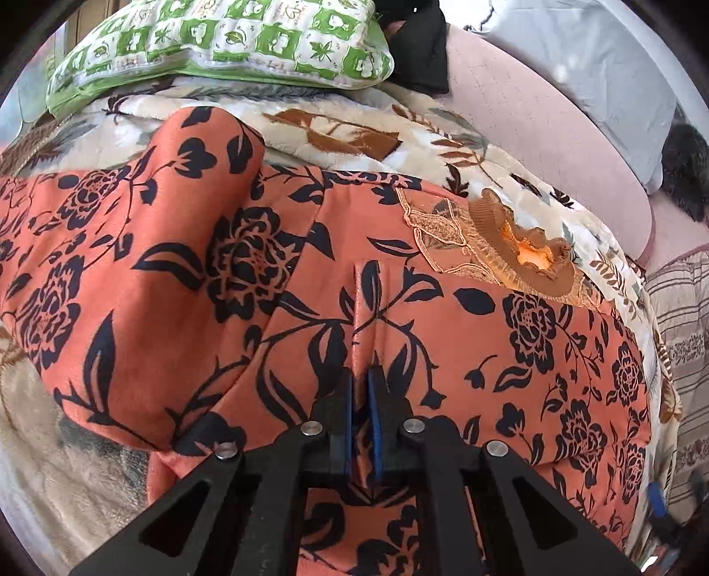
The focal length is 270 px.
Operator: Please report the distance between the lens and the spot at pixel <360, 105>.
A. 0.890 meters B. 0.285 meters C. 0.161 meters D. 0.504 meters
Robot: B
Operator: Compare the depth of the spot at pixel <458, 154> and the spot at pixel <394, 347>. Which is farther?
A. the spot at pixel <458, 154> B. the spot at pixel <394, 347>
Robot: A
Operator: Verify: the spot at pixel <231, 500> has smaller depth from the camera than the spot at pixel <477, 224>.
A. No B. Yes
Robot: B
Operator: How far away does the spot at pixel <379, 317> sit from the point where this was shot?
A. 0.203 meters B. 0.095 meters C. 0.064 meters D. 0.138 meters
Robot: D
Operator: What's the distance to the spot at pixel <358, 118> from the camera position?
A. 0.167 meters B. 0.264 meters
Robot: B
